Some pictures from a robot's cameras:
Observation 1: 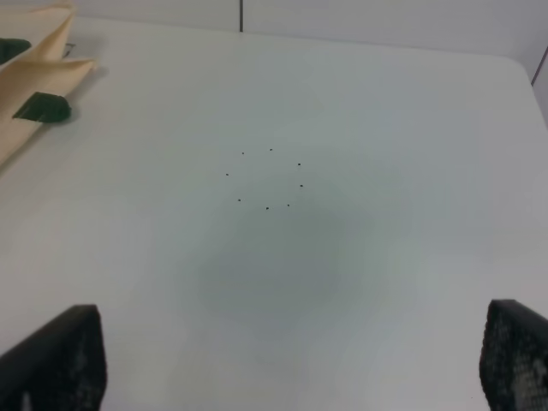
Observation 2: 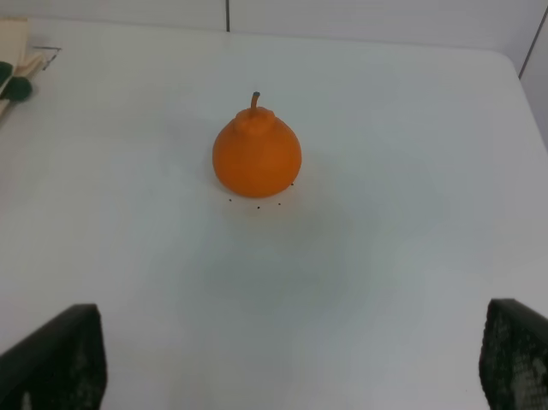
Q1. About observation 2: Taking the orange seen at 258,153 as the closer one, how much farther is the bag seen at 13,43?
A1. Roughly 15.0 centimeters.

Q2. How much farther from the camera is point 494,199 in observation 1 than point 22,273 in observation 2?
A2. 7.4 centimeters.

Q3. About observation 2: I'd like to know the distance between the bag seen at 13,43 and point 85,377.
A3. Roughly 61.3 centimeters.

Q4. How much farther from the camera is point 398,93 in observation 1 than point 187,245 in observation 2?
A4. 16.0 centimeters.

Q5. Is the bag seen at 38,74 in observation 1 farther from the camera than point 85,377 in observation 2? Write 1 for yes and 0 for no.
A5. 1

